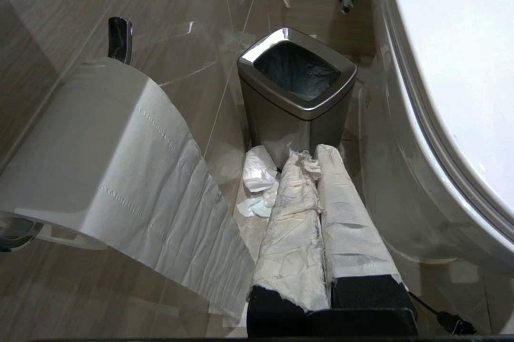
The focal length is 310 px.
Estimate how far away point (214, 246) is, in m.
0.347
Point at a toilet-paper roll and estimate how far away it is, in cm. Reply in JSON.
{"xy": [107, 178], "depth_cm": 15.9}
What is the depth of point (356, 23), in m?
0.982
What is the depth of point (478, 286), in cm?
66.8
